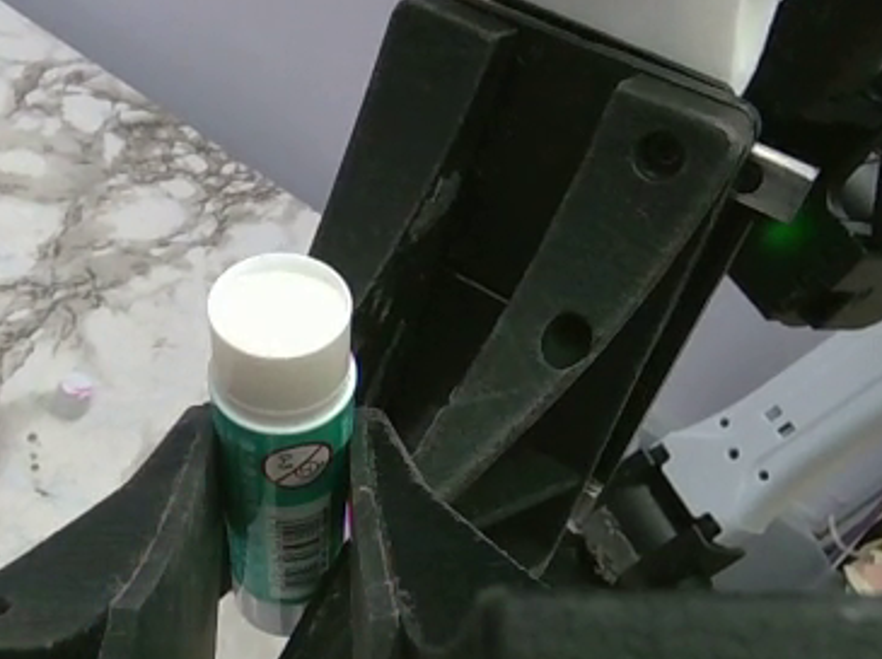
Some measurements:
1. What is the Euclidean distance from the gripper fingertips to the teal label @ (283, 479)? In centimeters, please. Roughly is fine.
2
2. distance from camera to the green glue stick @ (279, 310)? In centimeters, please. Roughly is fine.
11
